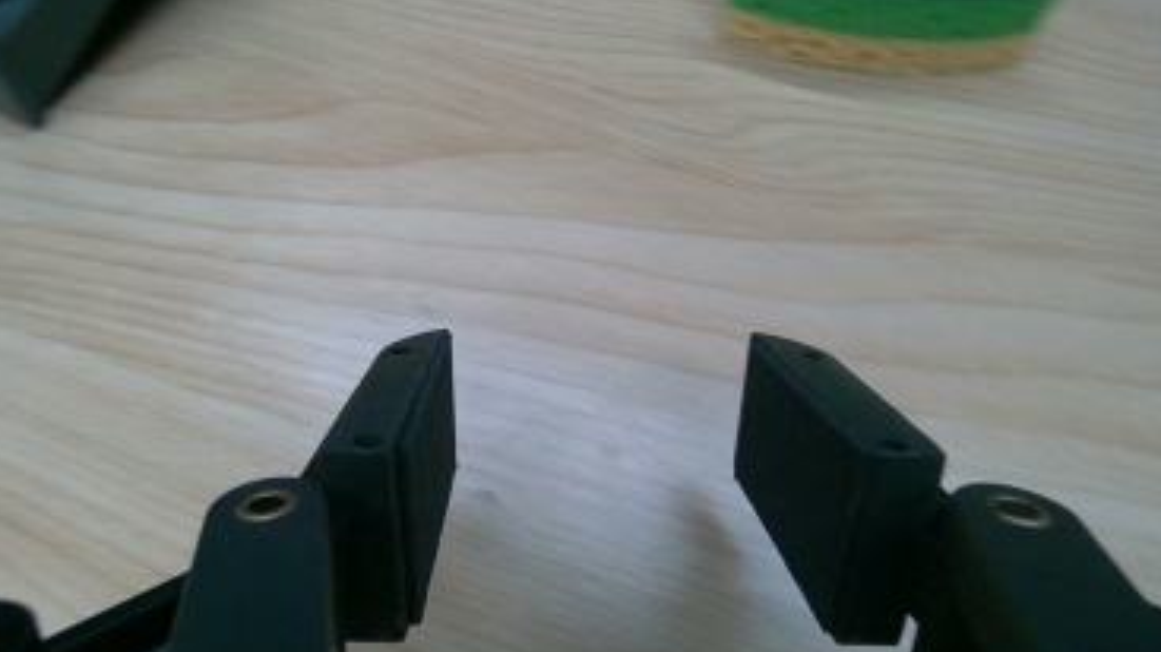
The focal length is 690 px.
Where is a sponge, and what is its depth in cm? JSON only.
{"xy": [862, 26], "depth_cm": 16.6}
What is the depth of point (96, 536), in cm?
11.4
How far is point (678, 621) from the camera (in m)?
0.108
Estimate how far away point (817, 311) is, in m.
0.138
